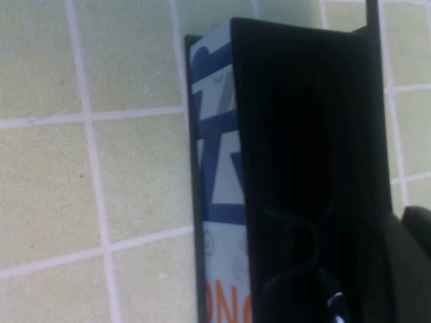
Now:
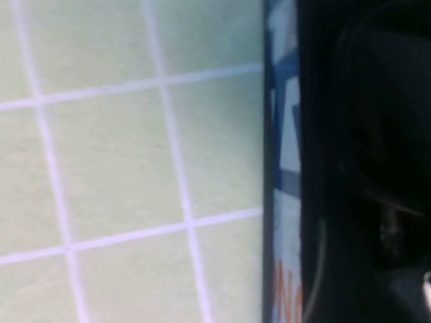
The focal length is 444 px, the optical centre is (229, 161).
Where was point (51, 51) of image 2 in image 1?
out of view
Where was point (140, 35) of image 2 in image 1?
[69, 74]
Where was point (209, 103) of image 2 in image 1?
[129, 139]
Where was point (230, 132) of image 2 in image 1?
[146, 165]
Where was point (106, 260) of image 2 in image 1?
[22, 288]
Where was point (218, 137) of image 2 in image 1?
[136, 170]
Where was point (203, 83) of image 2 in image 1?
[124, 121]
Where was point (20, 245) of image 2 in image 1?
out of view
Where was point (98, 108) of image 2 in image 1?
[22, 137]
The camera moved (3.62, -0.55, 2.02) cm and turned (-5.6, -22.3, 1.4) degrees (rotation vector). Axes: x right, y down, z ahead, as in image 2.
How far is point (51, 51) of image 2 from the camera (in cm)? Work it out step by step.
In image 1: out of view, so can't triangulate
Depth ≈ 14.8 cm
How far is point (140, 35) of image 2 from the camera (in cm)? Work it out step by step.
In image 1: (69, 74)
Lens distortion: small
Without the rotation = (69, 74) rotated by (5.6, 22.3, -1.4) degrees = (244, 36)
Parallax in x = 244 - 140 = 104 px
Pixels from centre = 244 - 229 = 15 px
Depth = (focal length × move right - pixels from centre × move ahead) / parallax = (444 × 3.62 - 15 × 2.02) / 104 = (1607.28 - 30.3) / 104 = 1576.98 / 104 = 15.2 cm
